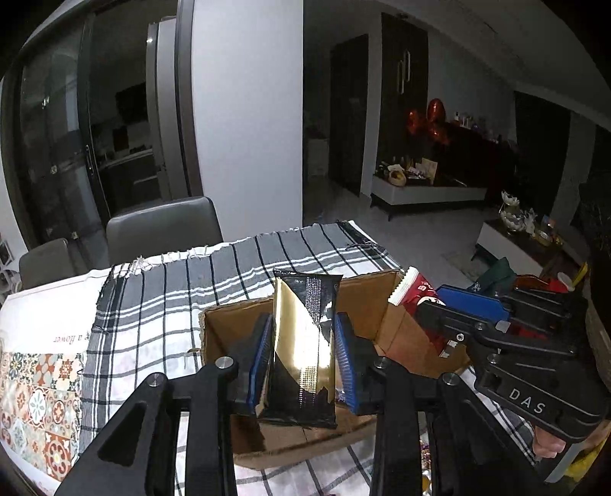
The open cardboard box at [396, 335] or the point at [403, 209], which one's closer?
open cardboard box at [396, 335]
What's nearer the camera in this picture, the point at [466, 199] or the point at [136, 375]?
point at [136, 375]
distance from camera to the point at [334, 88] (meters)? Leave out the unit.
2.63
Identify whichever of the point at [326, 177] and the point at [458, 168] lies farther from the camera.
point at [326, 177]
Tell me the distance from the viewpoint to the point at [243, 308]. (Unit: meters) Leave out the unit.
0.22
